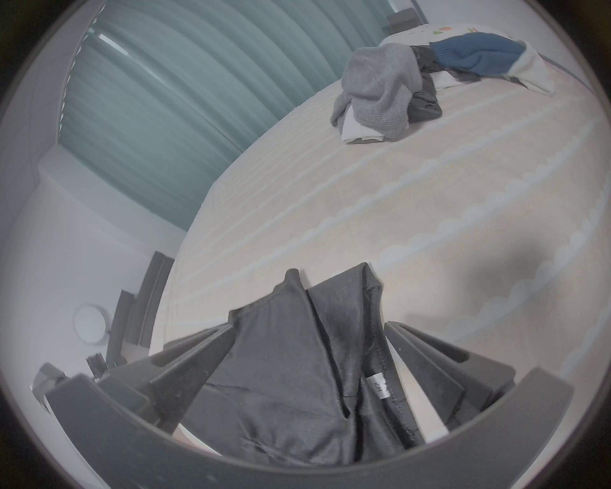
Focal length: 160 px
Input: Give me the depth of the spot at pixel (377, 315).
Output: around 0.12 m
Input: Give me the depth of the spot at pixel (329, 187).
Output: around 0.24 m
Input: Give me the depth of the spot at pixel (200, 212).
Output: around 0.98 m
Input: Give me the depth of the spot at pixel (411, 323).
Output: around 0.11 m
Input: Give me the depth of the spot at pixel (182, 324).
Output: around 0.37 m
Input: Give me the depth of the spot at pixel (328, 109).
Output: around 0.45 m
